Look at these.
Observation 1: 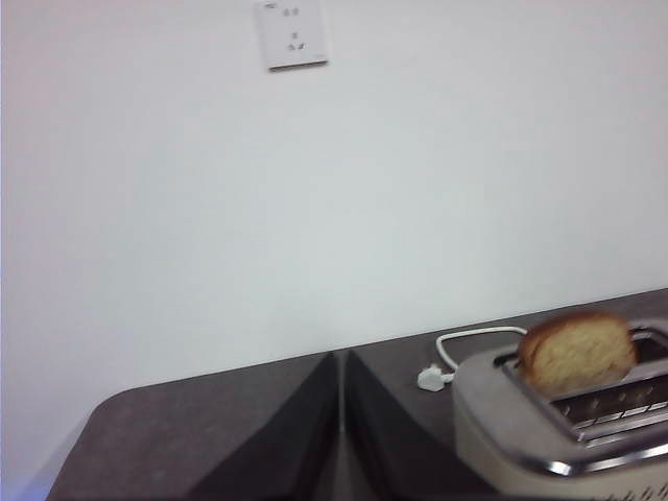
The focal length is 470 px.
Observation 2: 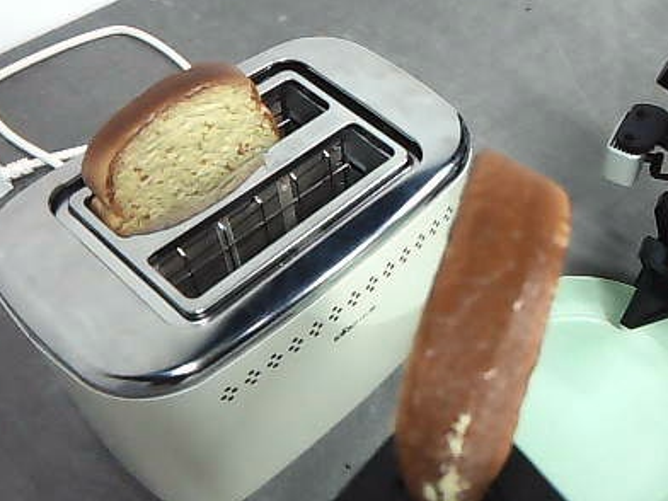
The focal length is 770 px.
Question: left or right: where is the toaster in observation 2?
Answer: Left

